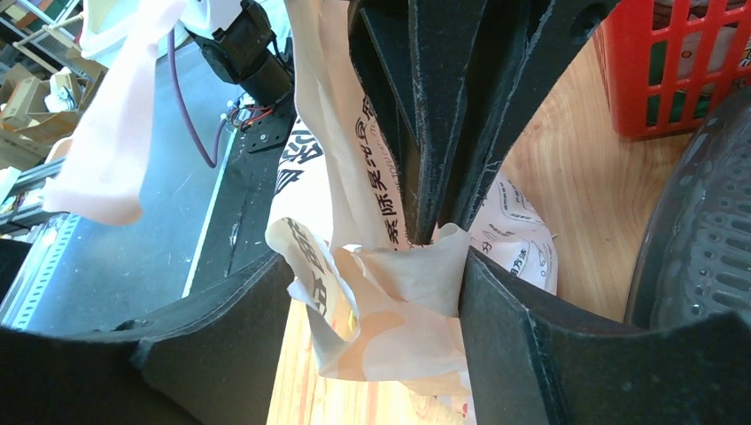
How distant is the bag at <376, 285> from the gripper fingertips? 2.8 cm
